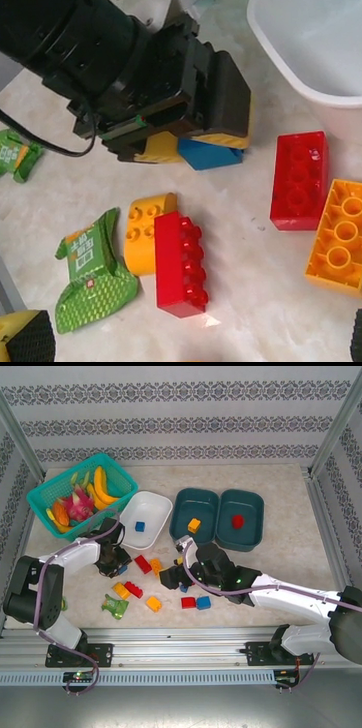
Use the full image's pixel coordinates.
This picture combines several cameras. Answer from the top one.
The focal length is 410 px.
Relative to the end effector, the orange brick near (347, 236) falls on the right.
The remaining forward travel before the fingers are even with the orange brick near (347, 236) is 0.131m.
